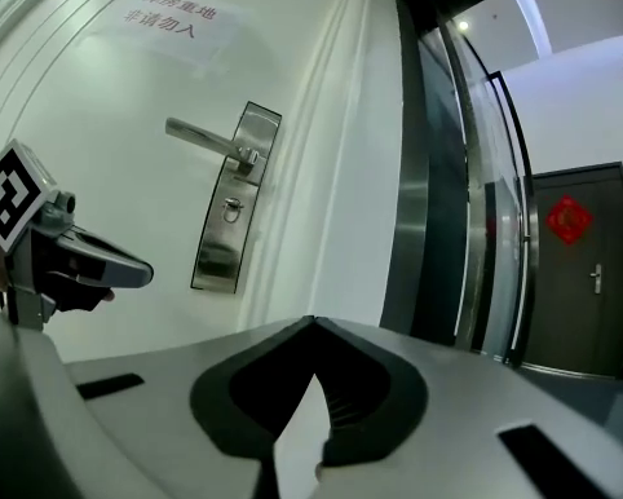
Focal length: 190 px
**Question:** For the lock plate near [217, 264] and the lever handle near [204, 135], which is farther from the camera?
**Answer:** Probably the lock plate.

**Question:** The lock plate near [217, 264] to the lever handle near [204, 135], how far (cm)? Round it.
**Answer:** Best guess: 18 cm.

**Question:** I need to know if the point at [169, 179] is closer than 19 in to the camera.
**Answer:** yes

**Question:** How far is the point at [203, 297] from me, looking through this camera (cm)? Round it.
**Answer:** The point at [203, 297] sits about 28 cm away.

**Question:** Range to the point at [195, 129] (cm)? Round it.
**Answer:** Close to 20 cm.

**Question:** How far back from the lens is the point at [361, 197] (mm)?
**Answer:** About 367 mm.

